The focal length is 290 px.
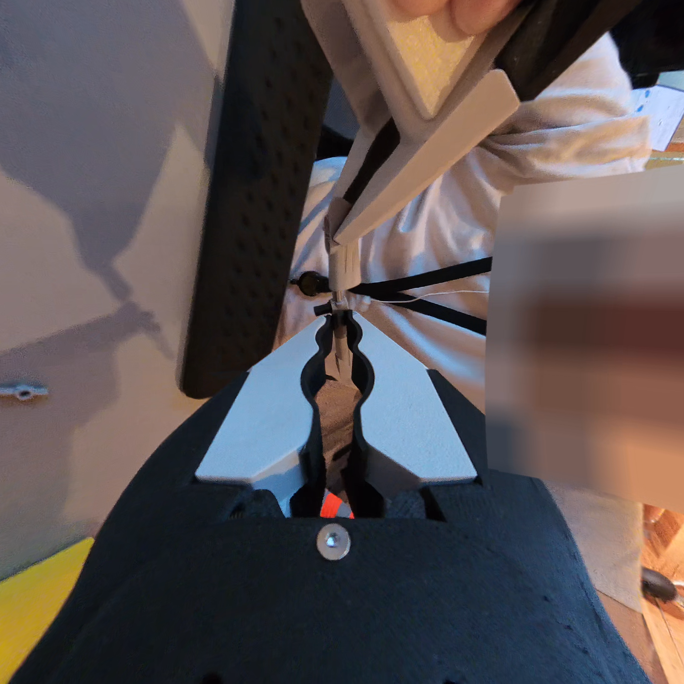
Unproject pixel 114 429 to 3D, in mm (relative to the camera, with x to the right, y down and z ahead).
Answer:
(-198, 76, 250)

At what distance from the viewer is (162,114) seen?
20.0 centimetres

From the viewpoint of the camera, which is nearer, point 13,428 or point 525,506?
point 525,506

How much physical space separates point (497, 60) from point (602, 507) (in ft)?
1.287

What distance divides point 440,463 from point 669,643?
5.190 meters

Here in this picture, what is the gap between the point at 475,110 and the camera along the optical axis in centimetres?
7.9

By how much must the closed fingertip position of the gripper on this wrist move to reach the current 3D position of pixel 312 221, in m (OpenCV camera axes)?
(-0.035, -0.131, 0.194)

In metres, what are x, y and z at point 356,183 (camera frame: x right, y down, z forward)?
(0.006, -0.062, 0.113)

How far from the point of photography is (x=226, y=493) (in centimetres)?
6.2

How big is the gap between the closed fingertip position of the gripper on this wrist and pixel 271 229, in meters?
0.175

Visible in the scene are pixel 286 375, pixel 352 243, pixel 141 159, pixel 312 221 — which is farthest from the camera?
pixel 312 221

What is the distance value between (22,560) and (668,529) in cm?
540.4

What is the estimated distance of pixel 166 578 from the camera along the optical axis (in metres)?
0.046

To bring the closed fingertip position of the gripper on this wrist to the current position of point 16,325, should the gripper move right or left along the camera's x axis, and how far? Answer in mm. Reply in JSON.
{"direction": "left", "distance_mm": 203}

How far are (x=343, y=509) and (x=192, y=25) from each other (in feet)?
4.803

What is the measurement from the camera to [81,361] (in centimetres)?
21.3

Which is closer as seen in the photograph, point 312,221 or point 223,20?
point 223,20

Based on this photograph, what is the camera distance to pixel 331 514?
128.1cm

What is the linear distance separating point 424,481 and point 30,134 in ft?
0.845

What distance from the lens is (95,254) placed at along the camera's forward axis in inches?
7.81

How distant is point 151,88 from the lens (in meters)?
0.192

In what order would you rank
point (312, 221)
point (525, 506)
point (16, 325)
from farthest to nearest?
point (312, 221)
point (16, 325)
point (525, 506)

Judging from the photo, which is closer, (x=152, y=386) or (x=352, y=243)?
(x=352, y=243)

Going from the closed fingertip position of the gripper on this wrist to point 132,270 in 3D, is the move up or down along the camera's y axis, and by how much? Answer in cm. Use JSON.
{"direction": "up", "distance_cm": 4.0}

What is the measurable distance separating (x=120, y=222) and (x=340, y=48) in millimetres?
191

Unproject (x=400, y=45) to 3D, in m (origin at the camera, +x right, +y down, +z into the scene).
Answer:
(0.014, -0.074, 0.071)

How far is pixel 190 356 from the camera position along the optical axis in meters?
0.274
